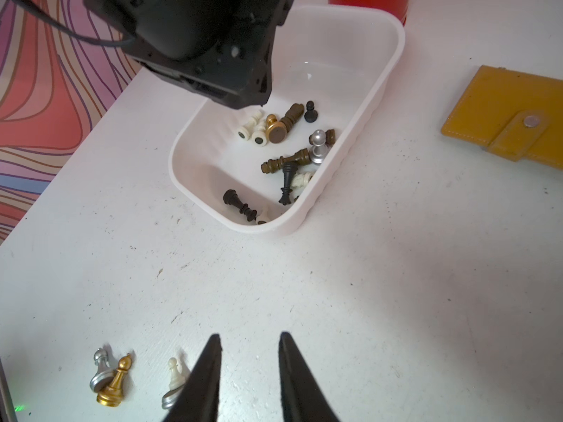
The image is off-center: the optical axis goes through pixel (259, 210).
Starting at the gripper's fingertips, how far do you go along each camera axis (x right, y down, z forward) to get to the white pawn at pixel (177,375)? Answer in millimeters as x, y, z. -73, 100, 135
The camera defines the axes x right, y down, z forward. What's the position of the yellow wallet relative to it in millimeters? 232, -73, 197
